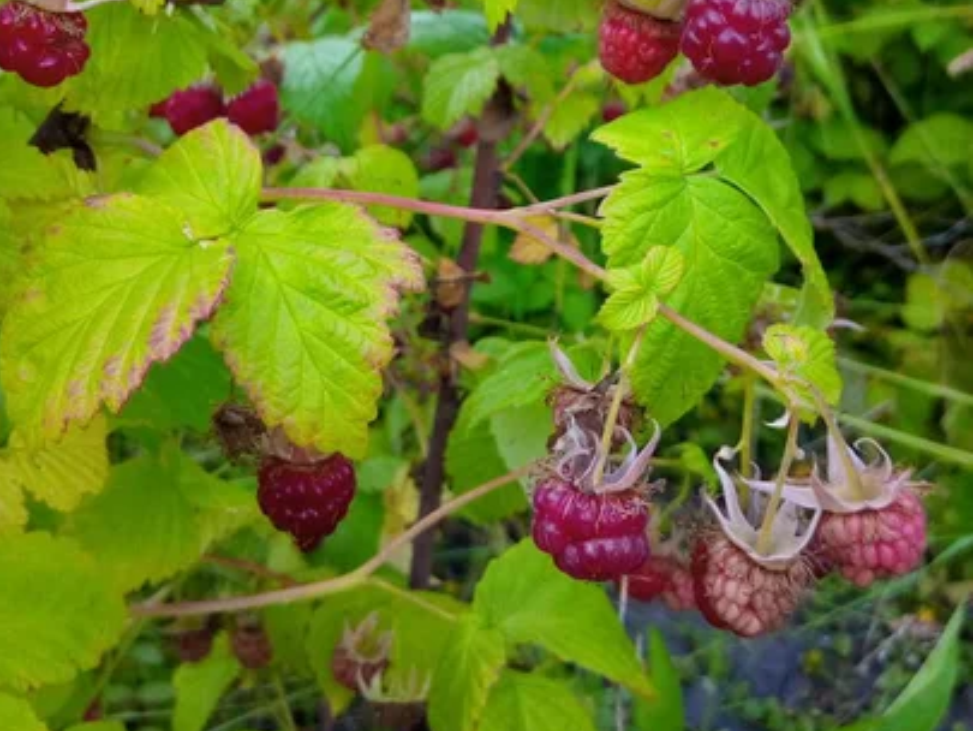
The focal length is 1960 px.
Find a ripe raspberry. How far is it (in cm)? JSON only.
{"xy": [745, 587], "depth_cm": 28.4}
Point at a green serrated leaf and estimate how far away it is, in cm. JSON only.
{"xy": [104, 308], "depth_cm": 29.5}
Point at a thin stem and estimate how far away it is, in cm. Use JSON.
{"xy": [325, 585], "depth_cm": 35.4}
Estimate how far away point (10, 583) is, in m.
0.311
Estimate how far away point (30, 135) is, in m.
0.360
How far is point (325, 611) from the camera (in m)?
0.399
